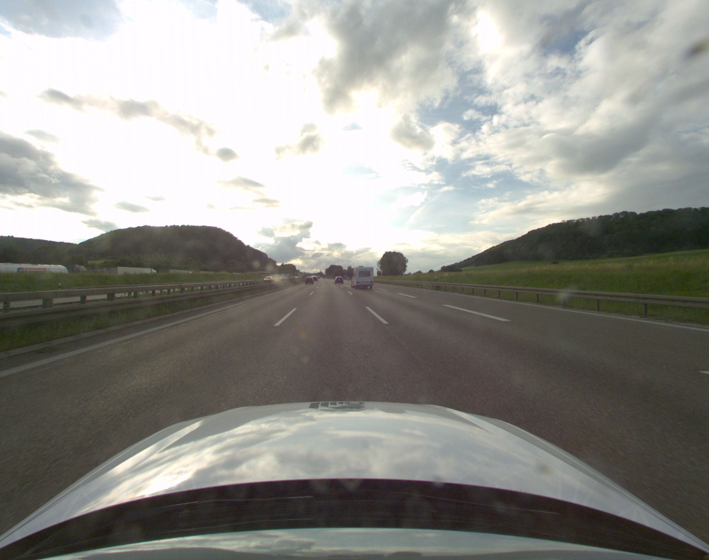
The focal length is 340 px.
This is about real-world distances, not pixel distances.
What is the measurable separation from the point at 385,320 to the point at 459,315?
300 cm

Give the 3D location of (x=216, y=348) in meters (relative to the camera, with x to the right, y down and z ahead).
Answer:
(-2.98, 1.44, 7.10)

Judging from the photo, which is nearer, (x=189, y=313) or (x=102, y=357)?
(x=102, y=357)

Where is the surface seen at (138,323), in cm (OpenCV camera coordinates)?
(-732, 145, 1098)

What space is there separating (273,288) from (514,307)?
94.4 feet

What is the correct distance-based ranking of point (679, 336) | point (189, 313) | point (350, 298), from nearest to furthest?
point (679, 336) < point (189, 313) < point (350, 298)

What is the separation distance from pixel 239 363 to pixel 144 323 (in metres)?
7.35

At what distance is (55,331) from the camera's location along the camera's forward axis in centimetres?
806

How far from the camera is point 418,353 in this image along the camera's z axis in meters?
6.62

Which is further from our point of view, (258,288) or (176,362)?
(258,288)

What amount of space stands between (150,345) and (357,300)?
45.8 ft

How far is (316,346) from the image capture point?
24.0 feet

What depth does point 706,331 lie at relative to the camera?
8893 millimetres

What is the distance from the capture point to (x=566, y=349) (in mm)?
6934

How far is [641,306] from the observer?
567 inches

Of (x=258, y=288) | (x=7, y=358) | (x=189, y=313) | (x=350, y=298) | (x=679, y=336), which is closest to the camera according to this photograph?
(x=7, y=358)

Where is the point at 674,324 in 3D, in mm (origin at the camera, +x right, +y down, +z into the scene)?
(8751, 1204, 10003)

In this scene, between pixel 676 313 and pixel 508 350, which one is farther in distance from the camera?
pixel 676 313

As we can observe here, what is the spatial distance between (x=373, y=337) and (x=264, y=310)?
816cm

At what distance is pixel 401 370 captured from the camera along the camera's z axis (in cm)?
547

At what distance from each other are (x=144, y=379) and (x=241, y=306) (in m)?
12.6

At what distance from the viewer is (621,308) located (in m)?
15.0

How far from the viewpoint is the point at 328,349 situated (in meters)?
6.99
